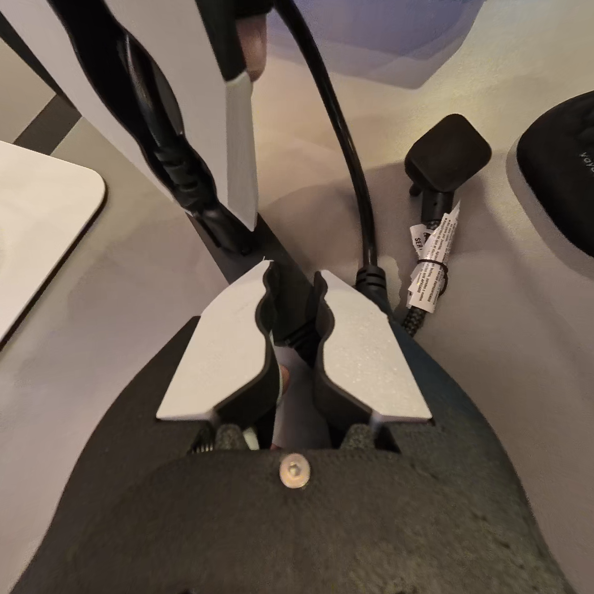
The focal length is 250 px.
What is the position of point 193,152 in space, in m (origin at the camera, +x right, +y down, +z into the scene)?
(-0.043, -0.060, 0.103)

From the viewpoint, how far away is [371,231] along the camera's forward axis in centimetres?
16.1

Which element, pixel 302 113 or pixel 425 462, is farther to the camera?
pixel 302 113

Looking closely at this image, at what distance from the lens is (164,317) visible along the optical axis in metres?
0.16

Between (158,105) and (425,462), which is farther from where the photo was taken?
(158,105)

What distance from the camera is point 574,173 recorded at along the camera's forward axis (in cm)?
14.9

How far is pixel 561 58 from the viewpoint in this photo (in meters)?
0.20

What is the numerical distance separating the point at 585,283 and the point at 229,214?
0.673ft

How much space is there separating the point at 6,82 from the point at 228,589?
45.4 centimetres

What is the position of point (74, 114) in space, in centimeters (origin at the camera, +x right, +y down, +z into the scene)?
(-20.9, -17.1, 23.4)

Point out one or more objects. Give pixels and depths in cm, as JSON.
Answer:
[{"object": "desk", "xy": [128, 289], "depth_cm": 17.3}]

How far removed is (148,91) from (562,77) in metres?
0.29

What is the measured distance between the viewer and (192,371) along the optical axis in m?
0.07

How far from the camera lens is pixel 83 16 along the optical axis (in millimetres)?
77

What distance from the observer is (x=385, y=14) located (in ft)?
0.77

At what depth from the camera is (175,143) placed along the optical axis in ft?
0.32

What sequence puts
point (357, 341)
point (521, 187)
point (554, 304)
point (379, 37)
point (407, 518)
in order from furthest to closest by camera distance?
point (379, 37), point (521, 187), point (554, 304), point (357, 341), point (407, 518)

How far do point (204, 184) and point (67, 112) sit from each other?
0.819 ft
